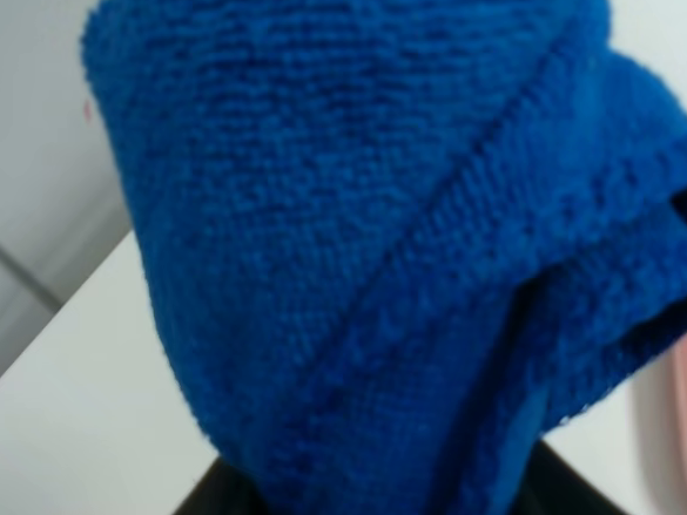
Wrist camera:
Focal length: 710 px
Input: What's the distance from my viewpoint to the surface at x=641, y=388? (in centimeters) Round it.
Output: 39
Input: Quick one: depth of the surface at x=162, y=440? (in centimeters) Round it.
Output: 36
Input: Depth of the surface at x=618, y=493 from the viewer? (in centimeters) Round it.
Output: 37
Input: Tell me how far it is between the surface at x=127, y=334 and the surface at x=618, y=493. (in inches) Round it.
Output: 11
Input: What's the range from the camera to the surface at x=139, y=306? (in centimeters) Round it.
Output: 39
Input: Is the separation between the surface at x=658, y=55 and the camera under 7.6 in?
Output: No
